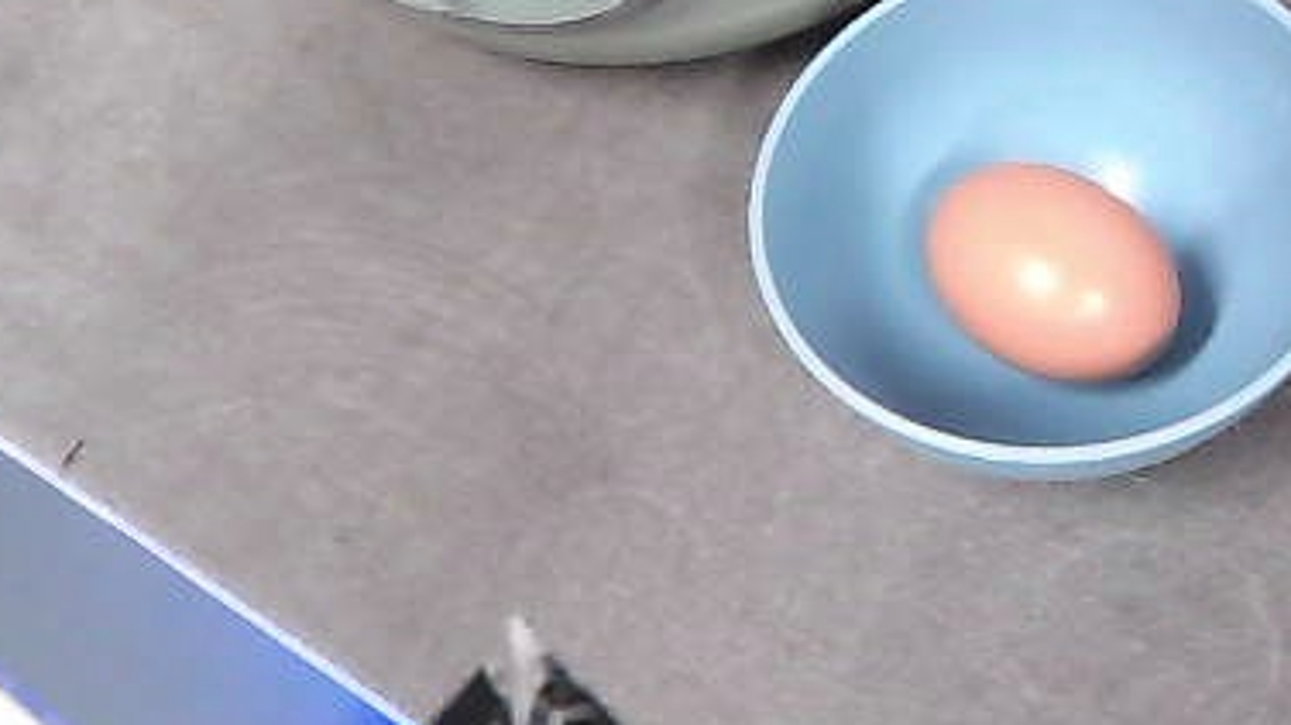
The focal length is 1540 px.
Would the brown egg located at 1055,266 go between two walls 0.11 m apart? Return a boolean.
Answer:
true
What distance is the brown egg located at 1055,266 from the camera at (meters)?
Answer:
about 0.33 m
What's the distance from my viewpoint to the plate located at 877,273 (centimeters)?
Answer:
about 36 cm
